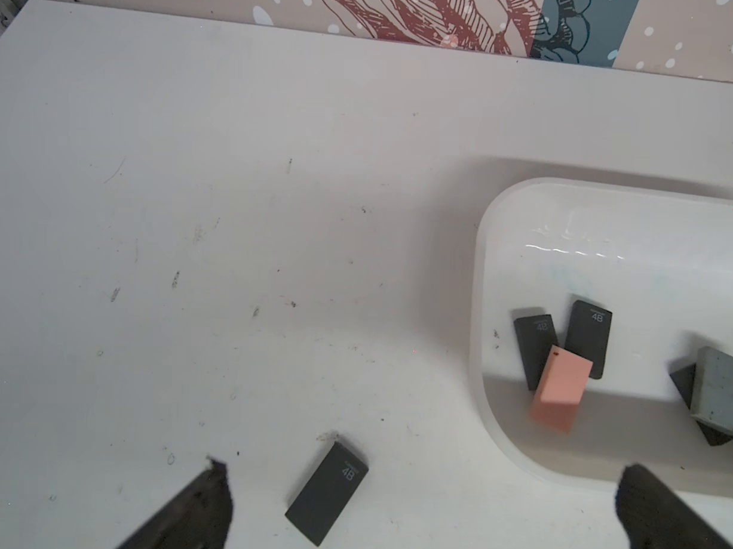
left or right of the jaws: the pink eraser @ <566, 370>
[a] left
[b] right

[b]

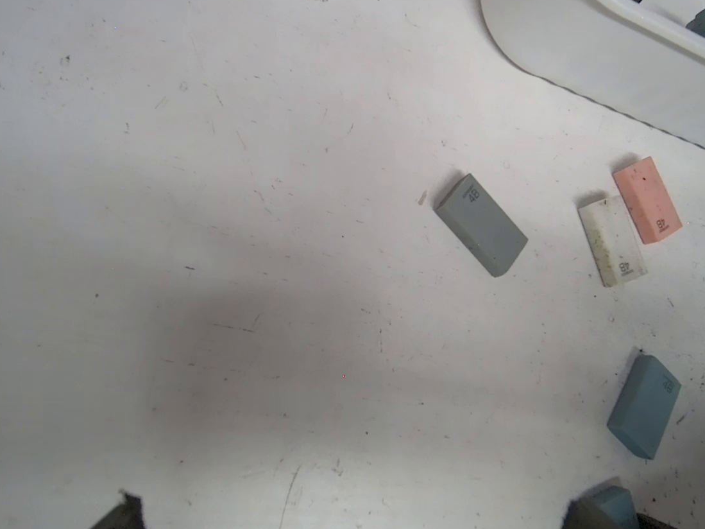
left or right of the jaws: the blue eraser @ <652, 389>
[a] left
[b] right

[b]

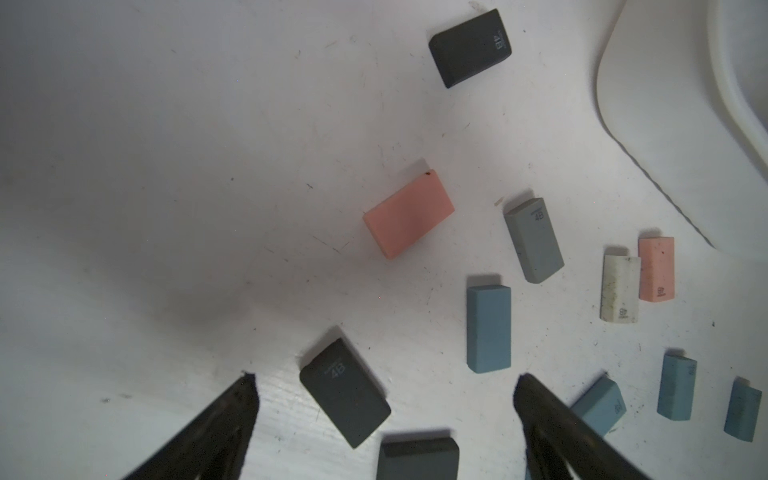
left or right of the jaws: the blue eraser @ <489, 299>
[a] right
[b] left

[a]

